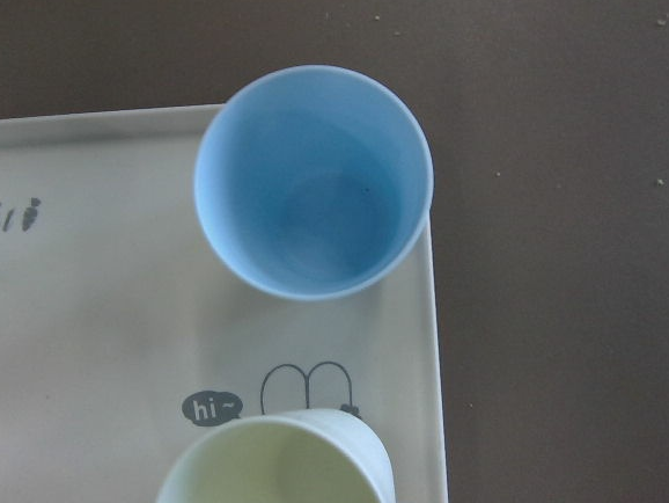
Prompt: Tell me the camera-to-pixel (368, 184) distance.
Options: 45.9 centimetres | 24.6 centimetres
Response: 24.6 centimetres

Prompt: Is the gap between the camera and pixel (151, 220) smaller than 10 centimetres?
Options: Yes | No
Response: No

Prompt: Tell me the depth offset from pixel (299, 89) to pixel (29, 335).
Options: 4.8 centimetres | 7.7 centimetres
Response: 7.7 centimetres

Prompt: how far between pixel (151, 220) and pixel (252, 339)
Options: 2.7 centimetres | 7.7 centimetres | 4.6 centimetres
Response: 7.7 centimetres

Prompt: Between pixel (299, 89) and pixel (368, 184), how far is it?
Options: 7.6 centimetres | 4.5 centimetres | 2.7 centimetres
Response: 7.6 centimetres

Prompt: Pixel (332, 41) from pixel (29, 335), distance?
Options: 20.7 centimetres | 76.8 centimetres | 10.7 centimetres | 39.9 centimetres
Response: 20.7 centimetres

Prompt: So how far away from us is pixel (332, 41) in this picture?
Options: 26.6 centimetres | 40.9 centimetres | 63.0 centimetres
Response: 26.6 centimetres

